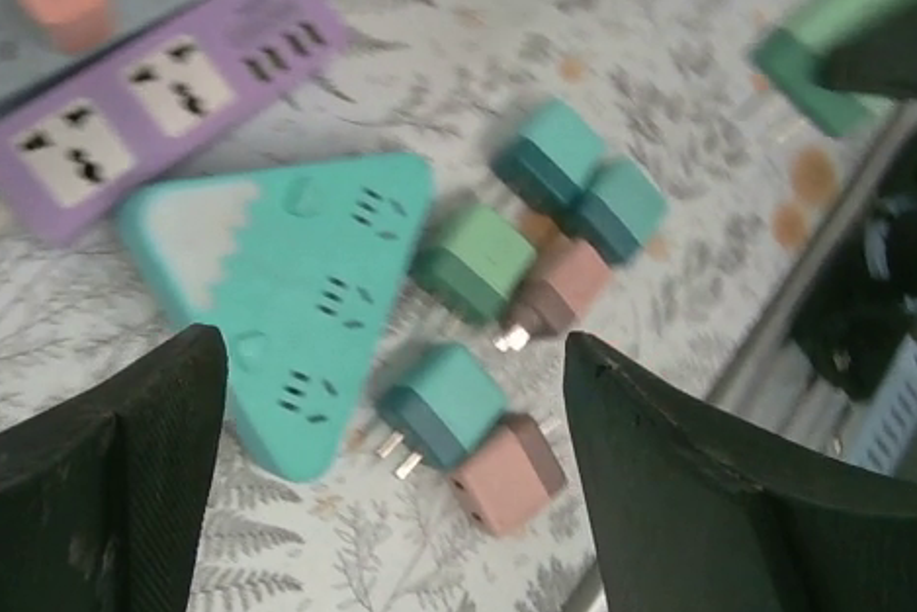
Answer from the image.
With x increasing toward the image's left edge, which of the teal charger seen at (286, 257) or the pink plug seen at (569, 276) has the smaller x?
the pink plug
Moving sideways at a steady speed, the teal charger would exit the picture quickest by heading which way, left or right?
left
